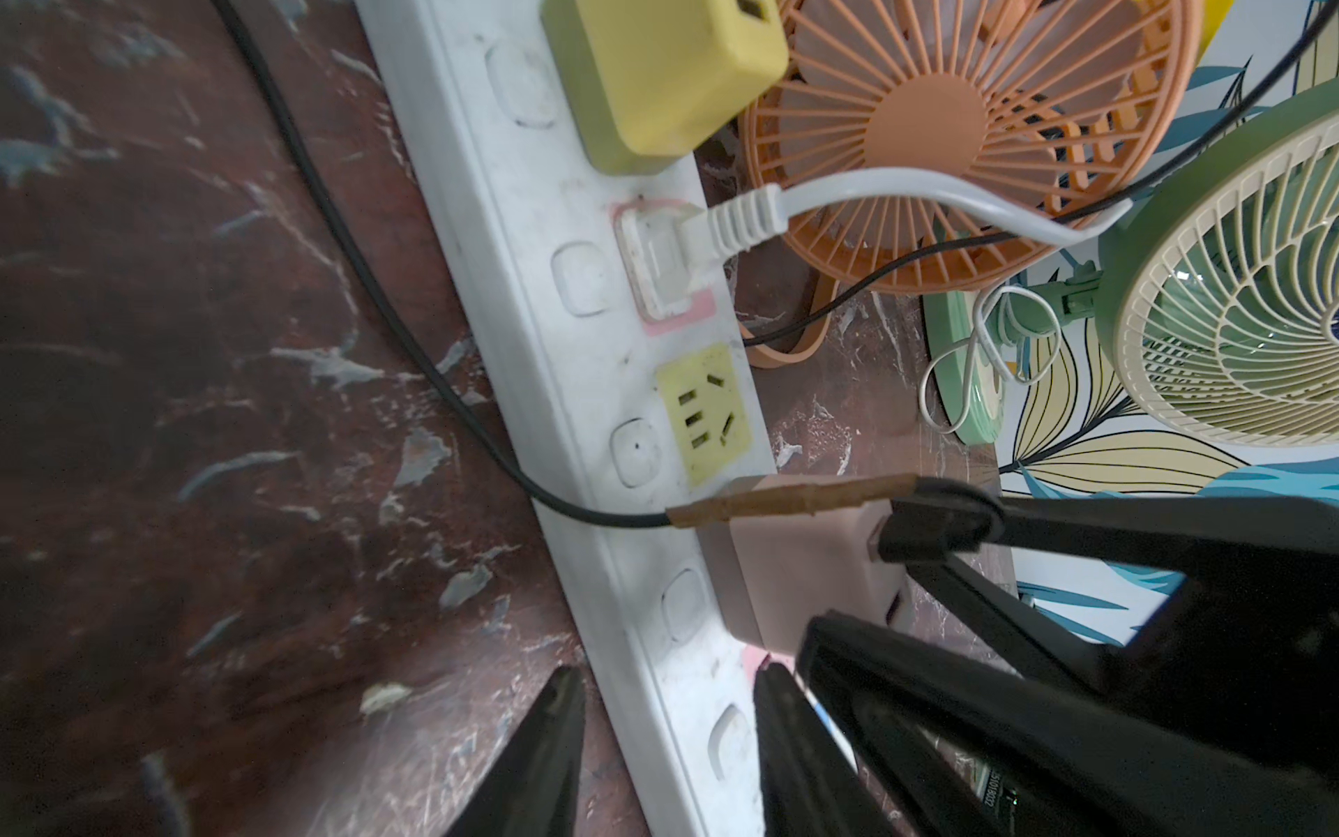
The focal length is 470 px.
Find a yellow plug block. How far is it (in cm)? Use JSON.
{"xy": [662, 65], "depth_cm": 9.6}
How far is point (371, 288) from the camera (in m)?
0.107
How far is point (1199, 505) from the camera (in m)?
0.096
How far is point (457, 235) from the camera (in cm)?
10.9
